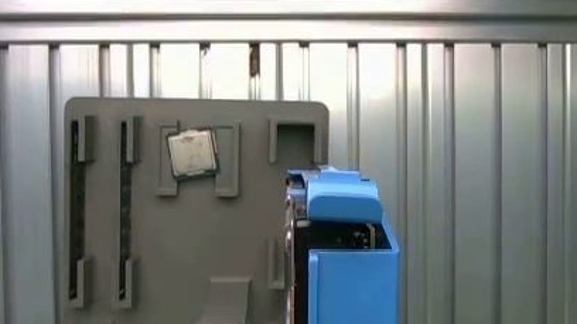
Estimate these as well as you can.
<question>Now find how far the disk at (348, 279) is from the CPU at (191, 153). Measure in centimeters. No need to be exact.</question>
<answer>About 33 cm</answer>
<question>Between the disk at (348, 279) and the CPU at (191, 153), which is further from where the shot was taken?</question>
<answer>The CPU</answer>
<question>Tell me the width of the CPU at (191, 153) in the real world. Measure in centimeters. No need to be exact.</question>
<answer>About 4 cm</answer>
